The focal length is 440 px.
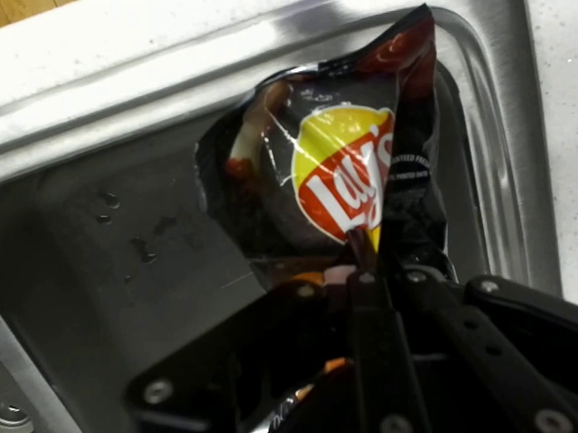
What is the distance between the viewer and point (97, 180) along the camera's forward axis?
413mm

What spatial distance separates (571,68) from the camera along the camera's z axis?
0.284 metres

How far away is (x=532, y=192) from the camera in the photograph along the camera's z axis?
1.023 feet

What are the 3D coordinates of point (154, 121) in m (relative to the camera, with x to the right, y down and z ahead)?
(-0.087, -0.061, 0.282)

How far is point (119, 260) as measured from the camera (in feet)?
1.466

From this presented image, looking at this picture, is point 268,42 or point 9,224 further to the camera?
point 9,224

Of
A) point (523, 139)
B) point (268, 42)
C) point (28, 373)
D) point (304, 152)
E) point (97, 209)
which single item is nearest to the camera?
point (304, 152)

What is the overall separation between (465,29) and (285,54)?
4.39 inches

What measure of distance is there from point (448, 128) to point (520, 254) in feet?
0.364

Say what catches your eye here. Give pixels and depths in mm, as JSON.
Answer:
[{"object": "metal sink basin", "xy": [77, 294], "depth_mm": 419}]

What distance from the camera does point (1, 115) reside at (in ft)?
0.878

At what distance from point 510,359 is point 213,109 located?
0.242 metres

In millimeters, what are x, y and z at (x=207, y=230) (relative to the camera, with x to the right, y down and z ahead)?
(-83, 14, 446)

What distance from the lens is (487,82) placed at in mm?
282

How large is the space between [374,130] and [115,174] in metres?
0.330

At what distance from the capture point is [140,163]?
1.351 ft

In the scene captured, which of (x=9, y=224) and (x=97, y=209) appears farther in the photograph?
(x=97, y=209)

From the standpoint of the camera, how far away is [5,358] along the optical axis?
1.112 ft
